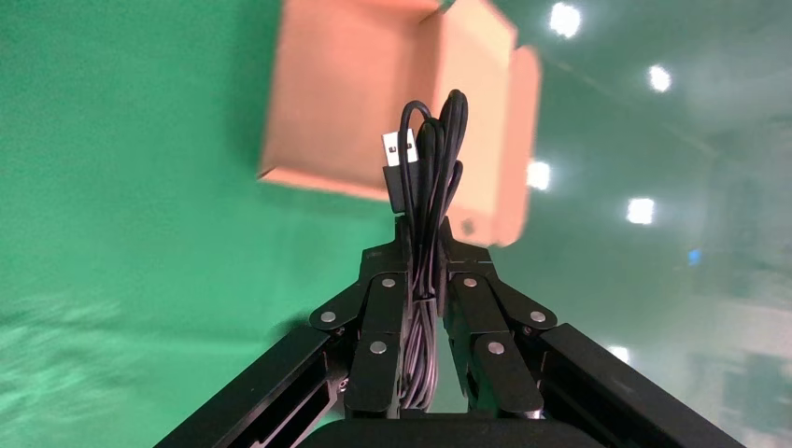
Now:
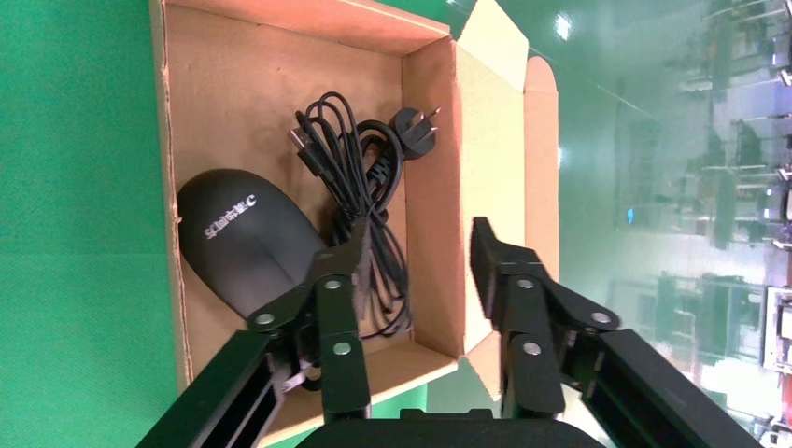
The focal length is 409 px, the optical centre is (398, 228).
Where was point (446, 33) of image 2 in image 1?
[437, 6]
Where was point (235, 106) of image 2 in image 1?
[319, 38]
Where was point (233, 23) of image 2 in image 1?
out of view
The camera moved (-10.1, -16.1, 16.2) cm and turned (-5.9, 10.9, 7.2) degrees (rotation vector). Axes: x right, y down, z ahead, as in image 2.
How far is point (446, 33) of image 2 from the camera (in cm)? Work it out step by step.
In image 1: (437, 6)
Lens distortion: small
Corrected for the turn = (437, 6) rotated by (5.9, -10.9, -7.2) degrees = (326, -52)
Shift in x = 326 - 446 = -120 px
Pixels from centre = 326 - 398 = -72 px
Depth = (focal length * move right - pixels from centre * move ahead) / shift = (409 * (-10.1) - (-72) * 16.2) / (-120) = (-4130.9 - (-1166.4)) / (-120) = -2964.5 / (-120) = 24.7 cm
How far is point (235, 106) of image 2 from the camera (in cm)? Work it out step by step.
In image 1: (319, 38)
Lens distortion: small
Corrected for the turn = (319, 38) rotated by (5.9, -10.9, -7.2) degrees = (197, -12)
Shift in y = -12 - 106 = -118 px
Pixels from centre = -12 - 228 = -240 px
Depth = (focal length * move down - pixels from centre * move ahead) / shift = (409 * (-16.1) - (-240) * 16.2) / (-118) = (-6584.9 - (-3888)) / (-118) = -2696.9 / (-118) = 22.9 cm
